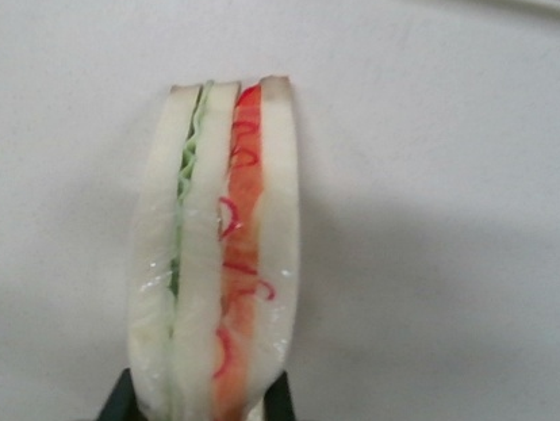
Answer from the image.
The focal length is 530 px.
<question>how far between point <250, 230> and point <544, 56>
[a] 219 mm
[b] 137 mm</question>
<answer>[b] 137 mm</answer>
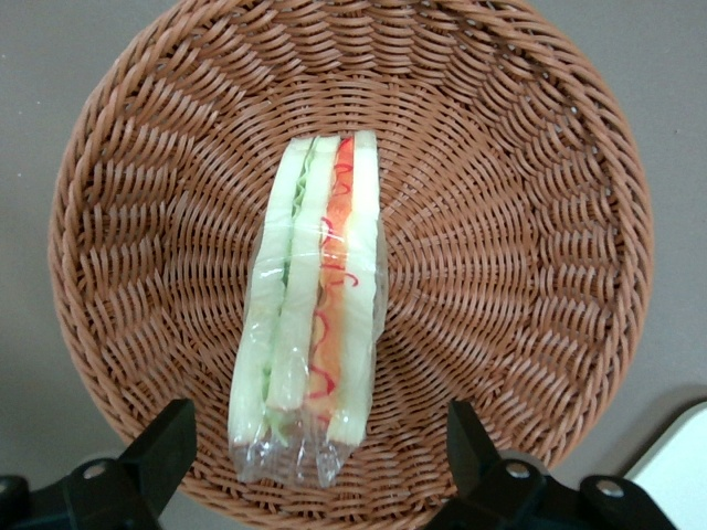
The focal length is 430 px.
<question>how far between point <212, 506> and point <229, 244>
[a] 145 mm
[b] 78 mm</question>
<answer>[a] 145 mm</answer>
